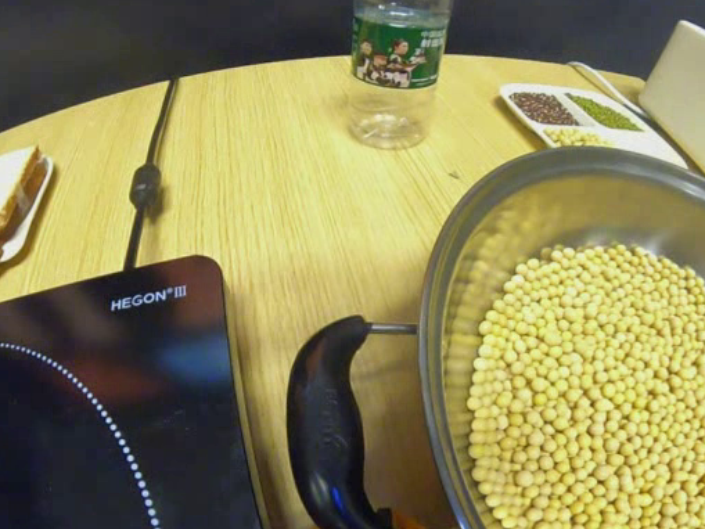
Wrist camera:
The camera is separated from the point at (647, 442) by 5.6 inches.
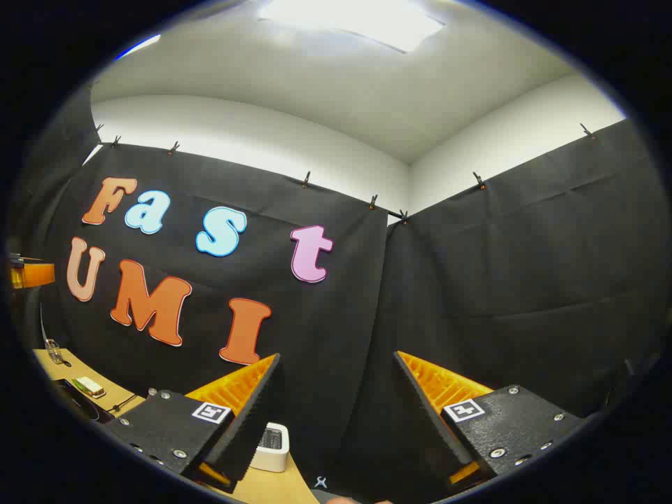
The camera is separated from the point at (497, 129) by 40.5 inches.
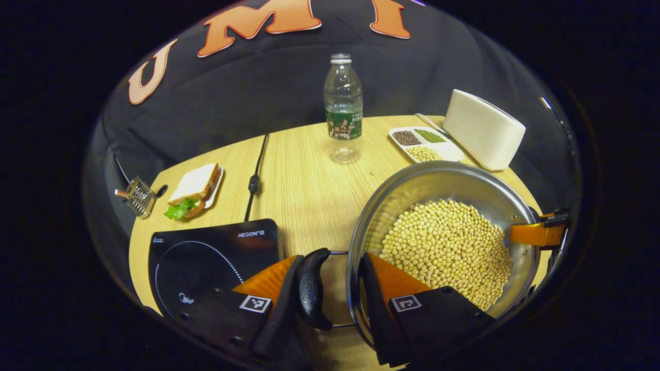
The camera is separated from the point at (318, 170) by 10.6 inches.
